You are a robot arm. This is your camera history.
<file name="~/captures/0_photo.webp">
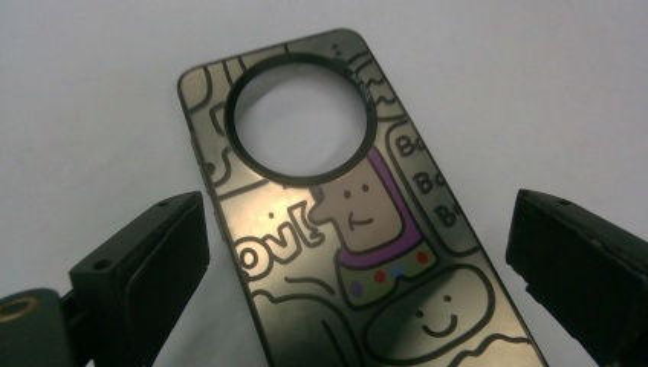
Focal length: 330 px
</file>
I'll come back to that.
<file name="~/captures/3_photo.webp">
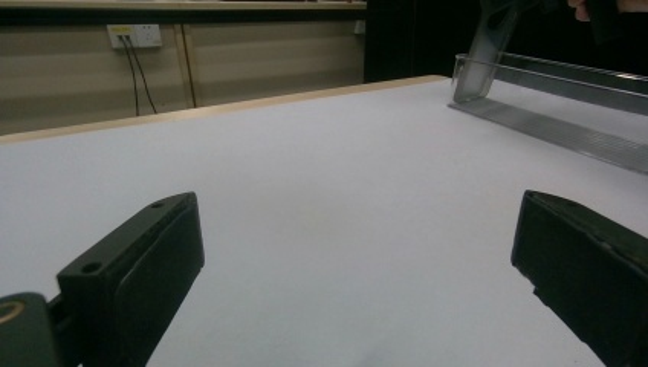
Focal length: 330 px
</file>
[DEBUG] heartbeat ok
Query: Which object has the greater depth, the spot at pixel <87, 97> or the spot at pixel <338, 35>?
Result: spot at pixel <338, 35>
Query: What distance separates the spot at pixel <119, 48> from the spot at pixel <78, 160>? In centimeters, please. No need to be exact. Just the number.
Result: 115
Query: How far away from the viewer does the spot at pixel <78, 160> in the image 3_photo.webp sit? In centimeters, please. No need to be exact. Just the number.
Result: 31
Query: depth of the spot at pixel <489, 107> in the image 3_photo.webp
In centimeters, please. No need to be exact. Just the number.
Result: 45
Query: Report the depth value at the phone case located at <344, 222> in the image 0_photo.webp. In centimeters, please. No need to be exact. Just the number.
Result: 11
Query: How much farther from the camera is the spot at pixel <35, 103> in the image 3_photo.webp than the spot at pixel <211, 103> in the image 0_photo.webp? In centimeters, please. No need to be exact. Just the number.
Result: 103
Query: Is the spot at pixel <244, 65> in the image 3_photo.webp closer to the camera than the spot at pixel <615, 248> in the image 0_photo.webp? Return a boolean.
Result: False
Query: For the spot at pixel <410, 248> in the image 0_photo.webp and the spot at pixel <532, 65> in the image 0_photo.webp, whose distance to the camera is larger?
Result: spot at pixel <532, 65> in the image 0_photo.webp
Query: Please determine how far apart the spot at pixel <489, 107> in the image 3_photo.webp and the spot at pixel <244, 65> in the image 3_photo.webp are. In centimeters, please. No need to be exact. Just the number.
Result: 132
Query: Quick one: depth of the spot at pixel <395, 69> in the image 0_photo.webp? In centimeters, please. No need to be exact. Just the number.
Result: 15
